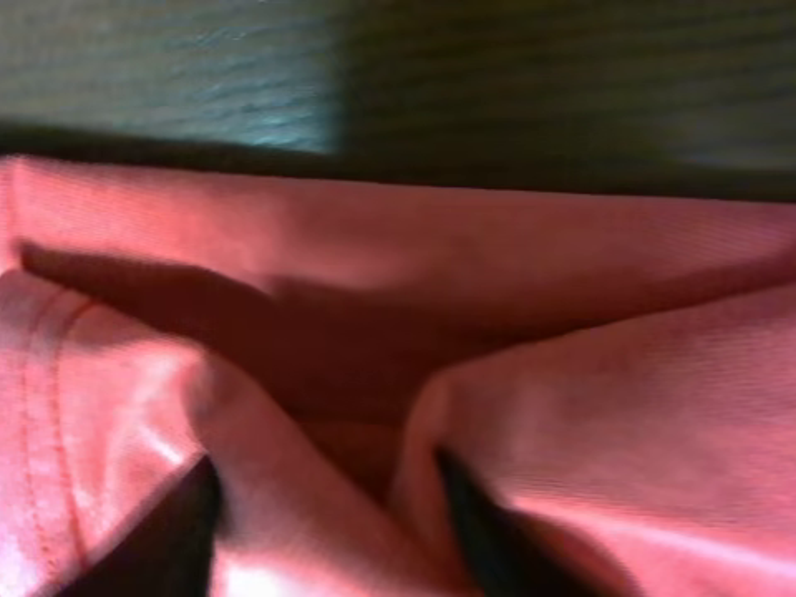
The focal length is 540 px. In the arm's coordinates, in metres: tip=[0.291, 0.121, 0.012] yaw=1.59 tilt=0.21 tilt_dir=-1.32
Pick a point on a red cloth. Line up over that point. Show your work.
Red cloth: at (80, 324)
Going straight down, the gripper lands at: (335, 432)
Gap right in the image ≈ -0.050 m
Gap up in the image ≈ 0.022 m
Image right, in the arm's axes = (cos(yaw), sin(yaw)) = (cos(1.59), sin(1.59)) = (-0.019, 1.000)
Image up, in the arm's axes = (-sin(yaw), cos(yaw)) = (-1.000, -0.019)
Move = gap right * image right + gap up * image up = -0.050 * (-0.019, 1.000) + 0.022 * (-1.000, -0.019) = (-0.021, -0.050) m
New position = tip + move = (0.291, 0.121) + (-0.021, -0.050) = (0.270, 0.071) m
Distance to move = sqrt((-0.021)^2 + (-0.050)^2) = 0.054 m
Already lined up (within 0.02 m)? 0.054 >= 0.02, so no
